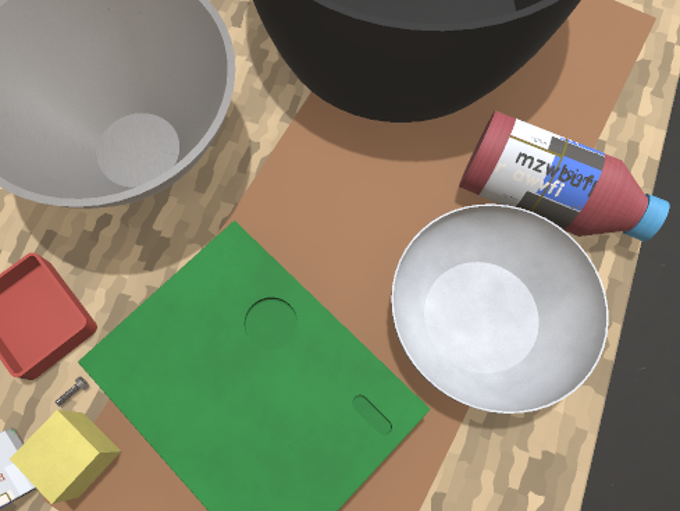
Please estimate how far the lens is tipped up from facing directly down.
approx. 19°
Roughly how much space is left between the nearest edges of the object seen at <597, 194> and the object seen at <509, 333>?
approx. 0.009 m
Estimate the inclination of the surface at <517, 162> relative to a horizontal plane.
approx. 29°
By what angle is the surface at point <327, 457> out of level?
approx. 0°
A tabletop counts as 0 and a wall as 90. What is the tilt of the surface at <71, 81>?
approx. 58°
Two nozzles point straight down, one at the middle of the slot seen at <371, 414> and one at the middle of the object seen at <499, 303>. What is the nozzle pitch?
approx. 0.107 m
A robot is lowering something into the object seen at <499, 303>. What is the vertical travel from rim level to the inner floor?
approx. 0.038 m
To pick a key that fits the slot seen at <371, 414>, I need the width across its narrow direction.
approx. 0.010 m
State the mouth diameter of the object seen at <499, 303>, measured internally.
approx. 0.135 m
